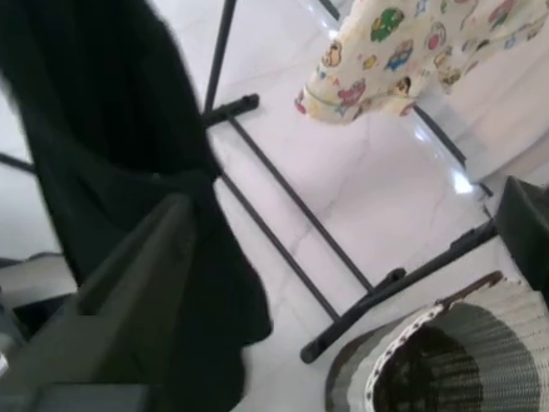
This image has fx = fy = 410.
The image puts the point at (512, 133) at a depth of 129.3cm.
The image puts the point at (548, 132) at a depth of 116.1cm.
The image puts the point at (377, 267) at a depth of 118.1cm.
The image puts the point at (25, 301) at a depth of 68.7cm.
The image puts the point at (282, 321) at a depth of 103.8cm.
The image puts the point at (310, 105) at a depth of 62.1cm.
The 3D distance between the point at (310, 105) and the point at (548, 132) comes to 96.1cm.
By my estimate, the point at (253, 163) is 123.2cm from the camera.
